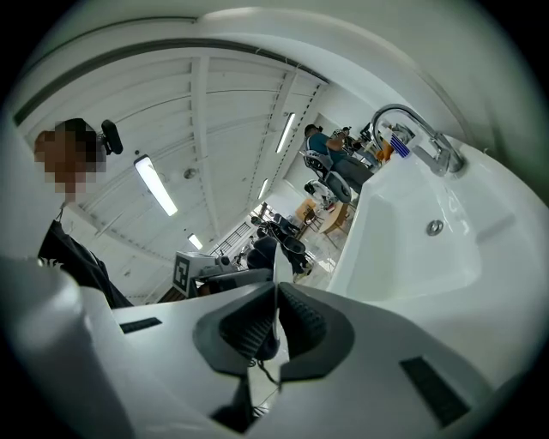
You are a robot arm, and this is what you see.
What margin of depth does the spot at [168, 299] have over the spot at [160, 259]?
approx. 1.05 metres

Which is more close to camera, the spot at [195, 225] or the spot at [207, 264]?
the spot at [207, 264]

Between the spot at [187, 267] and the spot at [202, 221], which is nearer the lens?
the spot at [187, 267]

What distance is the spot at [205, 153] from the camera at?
approx. 1.84 metres

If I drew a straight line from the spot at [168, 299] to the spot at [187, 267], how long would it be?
approx. 6.22 metres

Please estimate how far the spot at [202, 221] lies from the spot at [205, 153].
approx. 2.35 metres

